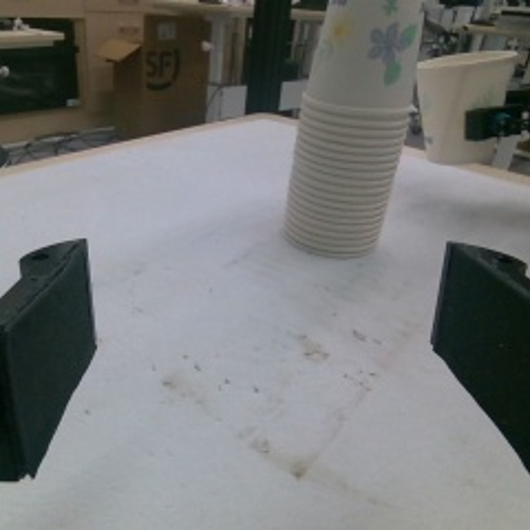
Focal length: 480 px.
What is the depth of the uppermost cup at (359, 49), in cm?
28.6
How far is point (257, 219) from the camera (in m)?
0.387
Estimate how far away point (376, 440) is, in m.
0.200
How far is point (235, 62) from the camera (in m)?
2.708
